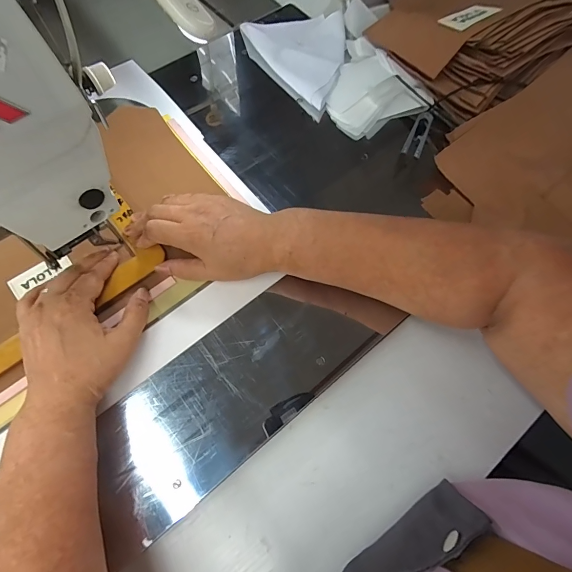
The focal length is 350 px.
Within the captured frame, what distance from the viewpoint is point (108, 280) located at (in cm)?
34.2

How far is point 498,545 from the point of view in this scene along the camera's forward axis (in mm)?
203

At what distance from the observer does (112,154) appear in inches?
15.77

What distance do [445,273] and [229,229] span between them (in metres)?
0.192

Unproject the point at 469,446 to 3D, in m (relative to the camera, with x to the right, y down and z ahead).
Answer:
(0.169, 0.148, 0.323)

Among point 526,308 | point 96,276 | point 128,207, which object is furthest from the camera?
point 128,207

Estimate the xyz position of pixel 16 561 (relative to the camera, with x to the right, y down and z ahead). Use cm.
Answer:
(-15.8, 16.2, 20.6)

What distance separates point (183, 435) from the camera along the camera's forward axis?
30.7 centimetres

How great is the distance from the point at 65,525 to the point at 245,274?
0.225 m

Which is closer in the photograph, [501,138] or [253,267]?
[253,267]

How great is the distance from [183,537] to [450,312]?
0.293 m

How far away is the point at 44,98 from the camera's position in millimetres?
188

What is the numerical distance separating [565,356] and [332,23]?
0.507m

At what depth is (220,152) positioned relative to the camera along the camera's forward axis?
423 millimetres

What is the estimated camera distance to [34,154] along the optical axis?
206 mm

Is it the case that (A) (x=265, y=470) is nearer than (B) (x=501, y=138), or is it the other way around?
(A) (x=265, y=470)

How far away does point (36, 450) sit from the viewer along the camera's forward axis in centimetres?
24.3

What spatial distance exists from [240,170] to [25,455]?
0.331 m

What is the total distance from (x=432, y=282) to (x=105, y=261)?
11.95 inches

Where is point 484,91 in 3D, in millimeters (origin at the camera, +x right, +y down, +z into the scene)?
(236, -231, 414)

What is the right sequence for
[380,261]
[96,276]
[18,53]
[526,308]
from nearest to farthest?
[18,53]
[526,308]
[380,261]
[96,276]

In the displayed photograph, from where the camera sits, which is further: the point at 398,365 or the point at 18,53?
the point at 398,365

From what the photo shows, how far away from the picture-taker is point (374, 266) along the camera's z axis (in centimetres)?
29.9
